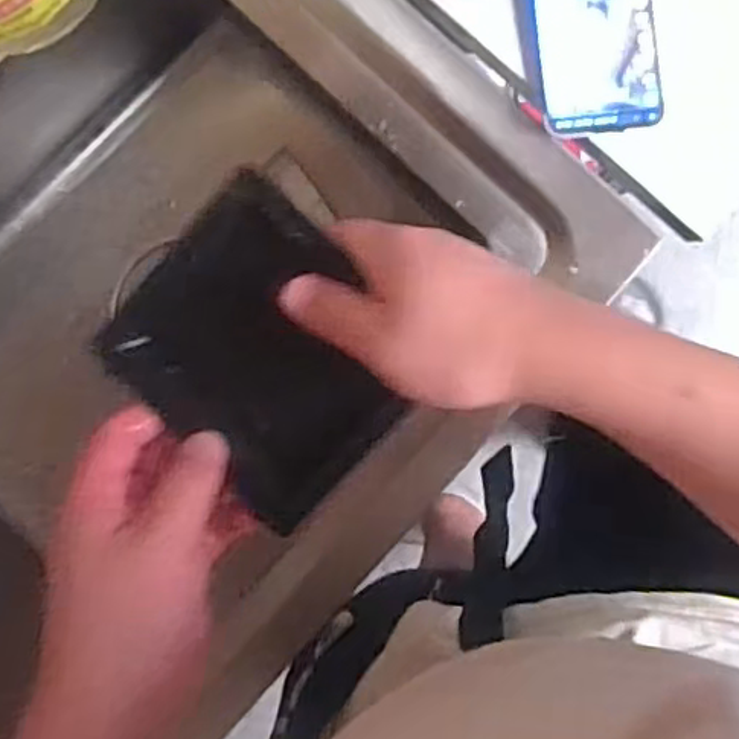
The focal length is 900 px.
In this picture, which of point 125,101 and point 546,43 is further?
point 125,101

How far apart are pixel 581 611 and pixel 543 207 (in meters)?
0.249

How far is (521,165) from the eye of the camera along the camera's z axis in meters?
0.561

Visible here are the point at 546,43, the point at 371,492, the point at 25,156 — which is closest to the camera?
the point at 546,43

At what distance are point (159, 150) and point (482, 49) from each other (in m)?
0.404

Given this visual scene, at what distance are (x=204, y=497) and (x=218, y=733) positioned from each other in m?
0.228

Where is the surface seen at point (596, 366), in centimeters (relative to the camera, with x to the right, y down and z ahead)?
(9.2, -0.2, 36.0)

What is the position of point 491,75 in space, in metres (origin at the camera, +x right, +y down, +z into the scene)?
(0.079, -0.193, 0.562)

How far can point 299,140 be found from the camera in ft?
2.875

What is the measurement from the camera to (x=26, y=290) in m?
0.899

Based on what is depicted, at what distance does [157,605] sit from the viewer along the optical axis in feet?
1.412

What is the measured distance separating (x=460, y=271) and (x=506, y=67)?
24.2 cm

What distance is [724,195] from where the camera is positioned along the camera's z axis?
143.8cm

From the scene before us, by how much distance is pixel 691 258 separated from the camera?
145.0 centimetres

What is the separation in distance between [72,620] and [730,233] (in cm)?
130.6

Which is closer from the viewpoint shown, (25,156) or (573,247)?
(573,247)

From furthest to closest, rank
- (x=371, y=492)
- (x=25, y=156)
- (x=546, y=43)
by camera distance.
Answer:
1. (x=25, y=156)
2. (x=371, y=492)
3. (x=546, y=43)

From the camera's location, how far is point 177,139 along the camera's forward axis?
33.95 inches

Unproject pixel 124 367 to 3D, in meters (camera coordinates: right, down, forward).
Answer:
(-0.118, -0.005, 0.478)

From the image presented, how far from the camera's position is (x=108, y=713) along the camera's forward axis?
0.420 meters

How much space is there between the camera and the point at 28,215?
0.850 metres

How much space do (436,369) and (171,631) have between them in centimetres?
16.4
